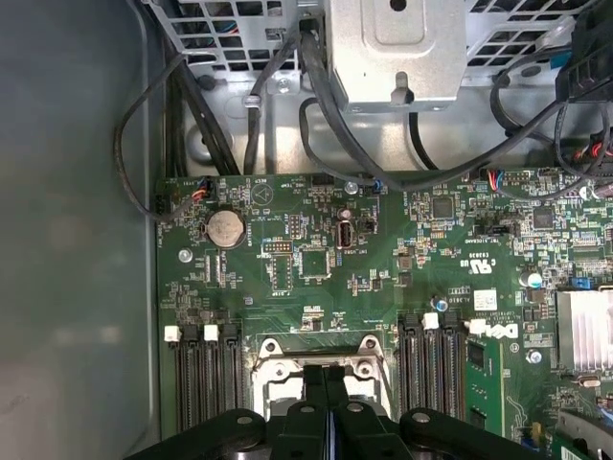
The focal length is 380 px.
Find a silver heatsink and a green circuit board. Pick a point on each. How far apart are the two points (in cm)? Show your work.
Silver heatsink: at (584, 310), depth: about 20.3 cm
Green circuit board: at (330, 261), depth: about 21.4 cm
Difference in the image plane: about 13.9 cm
Depth difference = 21.4 - 20.3 = 1.1 cm
Distance = sqrt(difference in the image plane^2 + depth difference^2) = sqrt(13.9^2 + 1.1^2) = 13.9 cm
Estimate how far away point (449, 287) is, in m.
0.214
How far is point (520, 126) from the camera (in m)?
0.204
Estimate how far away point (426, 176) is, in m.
0.208
